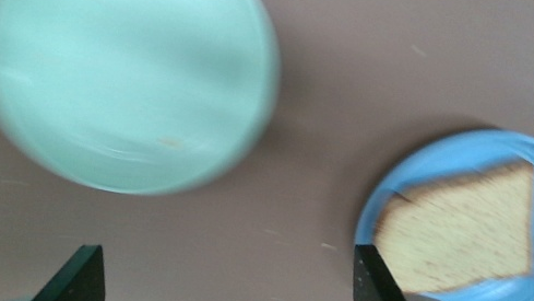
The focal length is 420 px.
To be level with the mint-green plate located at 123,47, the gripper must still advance 6.1 inches.
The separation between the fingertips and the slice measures 10.4 inches.
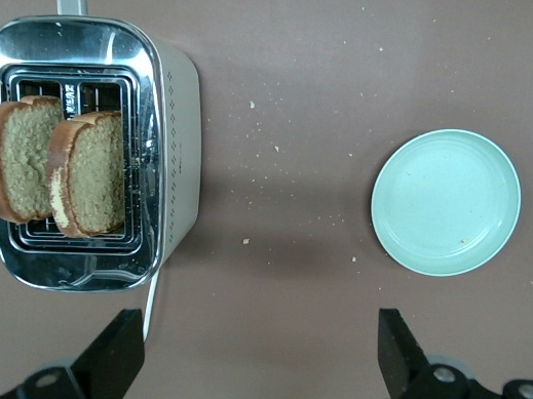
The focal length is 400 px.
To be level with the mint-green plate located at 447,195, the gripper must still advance 14.8 inches.
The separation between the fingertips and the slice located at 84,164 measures 9.0 inches.
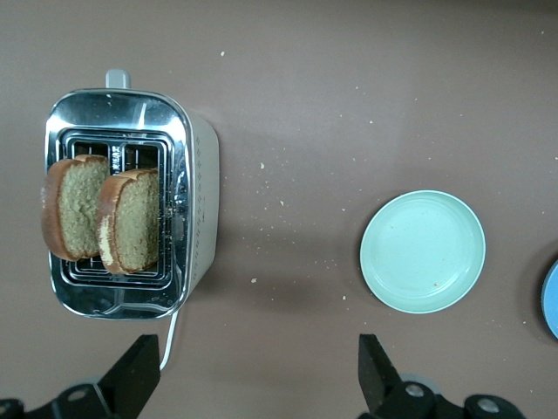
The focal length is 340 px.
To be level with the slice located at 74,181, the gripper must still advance 6.5 inches.
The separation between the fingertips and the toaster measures 10.4 inches.
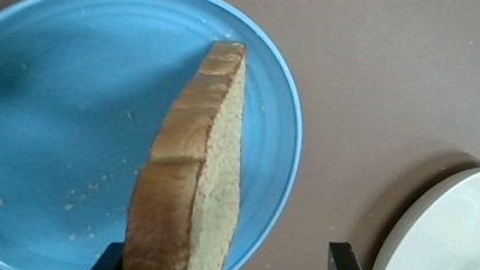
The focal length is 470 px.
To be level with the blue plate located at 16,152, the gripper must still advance 2.3 inches.
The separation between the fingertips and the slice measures 1.9 inches.
